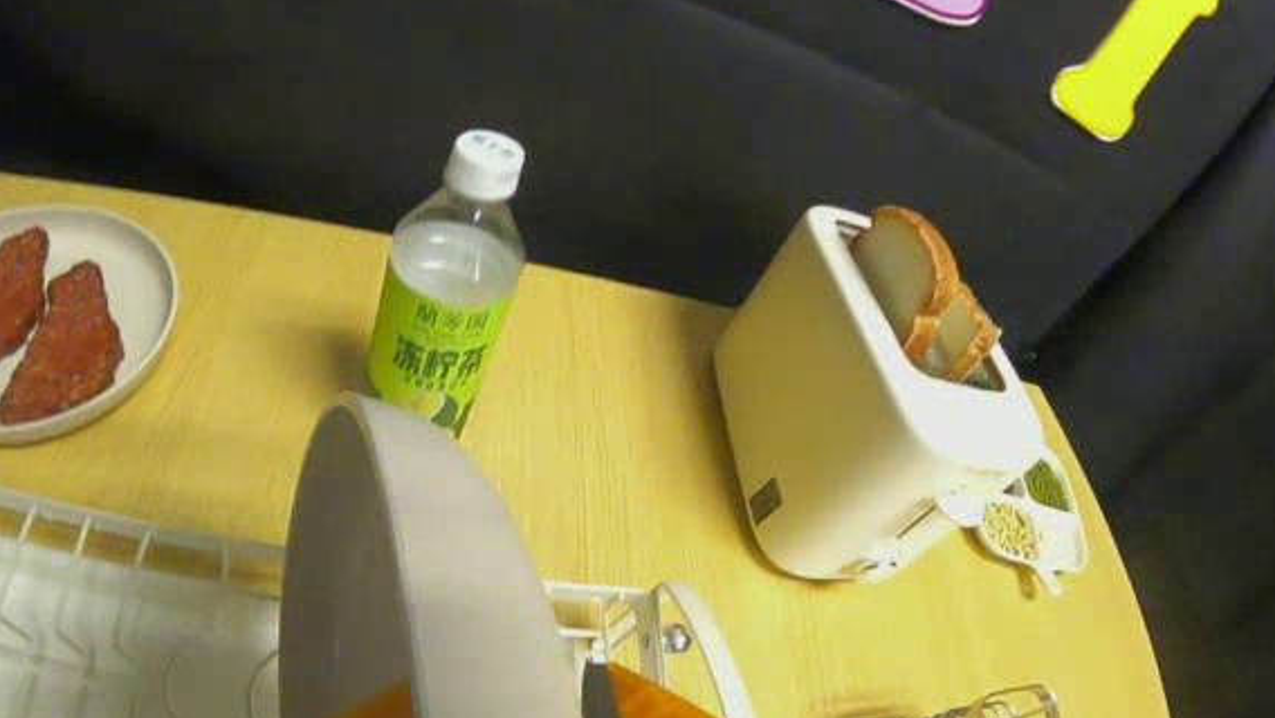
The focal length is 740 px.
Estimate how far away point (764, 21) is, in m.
0.475
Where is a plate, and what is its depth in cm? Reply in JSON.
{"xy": [95, 236], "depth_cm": 42.2}
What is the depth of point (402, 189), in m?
0.571
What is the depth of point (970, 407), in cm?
33.4
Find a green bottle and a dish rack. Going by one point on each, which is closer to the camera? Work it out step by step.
Green bottle: pixel (454, 247), depth ≈ 30.2 cm
Dish rack: pixel (5, 692), depth ≈ 23.0 cm
Comparison: 23.0 < 30.2
Answer: dish rack
